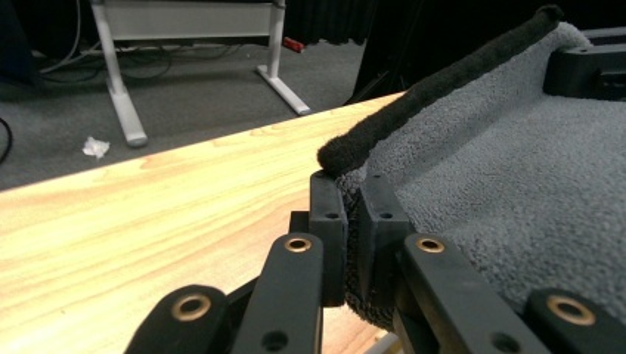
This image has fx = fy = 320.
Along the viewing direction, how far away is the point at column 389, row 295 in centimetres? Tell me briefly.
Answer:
About 7.9cm.
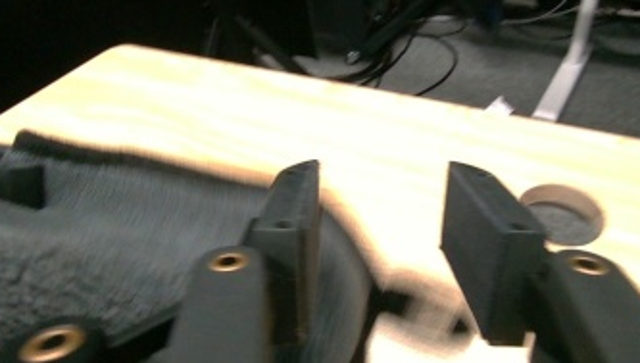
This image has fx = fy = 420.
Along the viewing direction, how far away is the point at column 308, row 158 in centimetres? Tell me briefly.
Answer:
About 32.7cm.
